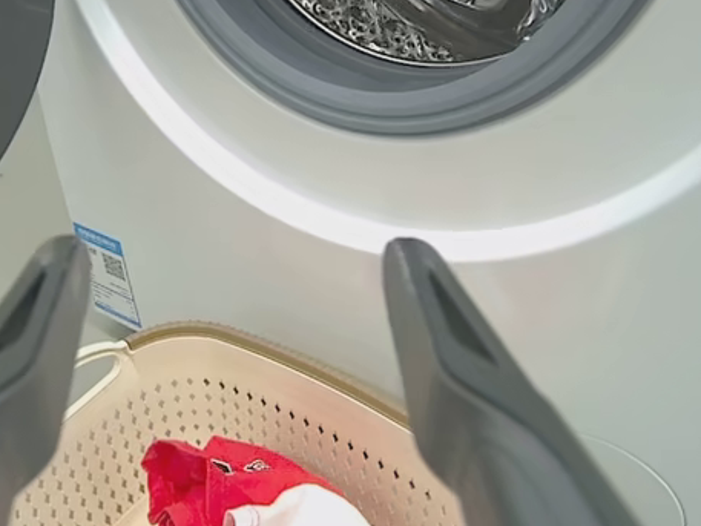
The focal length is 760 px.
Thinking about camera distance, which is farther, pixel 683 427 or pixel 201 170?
pixel 201 170

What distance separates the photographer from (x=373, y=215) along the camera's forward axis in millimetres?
478

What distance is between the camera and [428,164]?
441 mm

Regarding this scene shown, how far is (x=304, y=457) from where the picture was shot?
21.09 inches

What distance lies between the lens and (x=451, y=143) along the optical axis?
42.5 centimetres

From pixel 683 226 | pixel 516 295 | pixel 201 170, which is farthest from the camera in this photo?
pixel 201 170

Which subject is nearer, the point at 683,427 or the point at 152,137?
the point at 683,427

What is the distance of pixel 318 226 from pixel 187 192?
0.105 m

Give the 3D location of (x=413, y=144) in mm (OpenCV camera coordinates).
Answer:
(34, -67, 438)

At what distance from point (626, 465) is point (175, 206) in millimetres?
327

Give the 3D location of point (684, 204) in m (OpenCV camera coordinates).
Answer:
(0.145, -0.027, 0.366)

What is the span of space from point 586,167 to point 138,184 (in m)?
0.314

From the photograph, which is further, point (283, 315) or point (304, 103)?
point (283, 315)

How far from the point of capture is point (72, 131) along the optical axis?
1.828ft

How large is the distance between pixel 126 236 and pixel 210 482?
256 mm

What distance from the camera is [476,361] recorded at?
0.084m

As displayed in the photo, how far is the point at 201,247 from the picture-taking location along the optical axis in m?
0.555

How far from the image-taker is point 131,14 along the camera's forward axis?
48.6 centimetres

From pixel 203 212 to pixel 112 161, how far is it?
0.286 feet

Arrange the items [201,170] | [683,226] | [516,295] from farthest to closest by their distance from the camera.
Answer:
[201,170]
[516,295]
[683,226]

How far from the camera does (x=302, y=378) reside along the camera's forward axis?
505mm

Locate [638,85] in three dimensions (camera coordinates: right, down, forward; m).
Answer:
(0.127, -0.081, 0.363)

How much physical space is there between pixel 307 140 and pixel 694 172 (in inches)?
8.35
